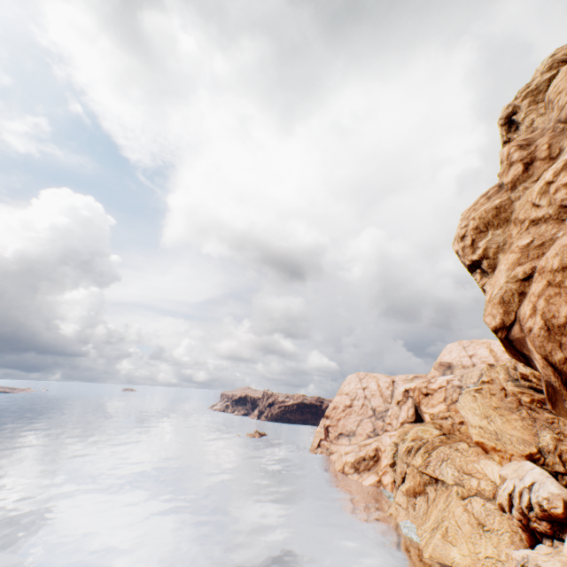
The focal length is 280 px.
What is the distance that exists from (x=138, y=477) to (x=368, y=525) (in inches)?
1962

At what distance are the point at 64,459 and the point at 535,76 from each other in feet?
353

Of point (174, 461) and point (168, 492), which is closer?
point (168, 492)

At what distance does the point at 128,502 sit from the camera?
51.6 meters

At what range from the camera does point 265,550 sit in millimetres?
40031

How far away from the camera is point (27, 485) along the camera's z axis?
56.2 m

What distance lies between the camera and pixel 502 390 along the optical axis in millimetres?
48469

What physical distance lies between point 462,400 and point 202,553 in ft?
173

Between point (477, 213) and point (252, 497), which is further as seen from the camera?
point (252, 497)

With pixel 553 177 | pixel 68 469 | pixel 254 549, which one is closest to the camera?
pixel 553 177

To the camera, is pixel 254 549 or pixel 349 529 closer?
pixel 254 549

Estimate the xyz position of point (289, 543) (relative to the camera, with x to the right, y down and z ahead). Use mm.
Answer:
(855, 38608, 42094)

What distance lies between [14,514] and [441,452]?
7409cm

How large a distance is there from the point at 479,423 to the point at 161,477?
6809cm

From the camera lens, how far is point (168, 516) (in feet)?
156

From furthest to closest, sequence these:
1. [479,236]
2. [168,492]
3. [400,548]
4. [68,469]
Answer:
[68,469], [168,492], [400,548], [479,236]

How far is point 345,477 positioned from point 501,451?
3990cm

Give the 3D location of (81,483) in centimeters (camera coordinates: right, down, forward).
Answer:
(-4197, 4142, 5878)

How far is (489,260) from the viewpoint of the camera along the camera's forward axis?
10344 mm

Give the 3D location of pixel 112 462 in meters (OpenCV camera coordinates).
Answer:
(-44.29, 46.12, 73.25)

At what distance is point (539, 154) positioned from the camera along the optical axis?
31.0 feet

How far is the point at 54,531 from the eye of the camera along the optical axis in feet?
136

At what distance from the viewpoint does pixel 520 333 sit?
741 centimetres
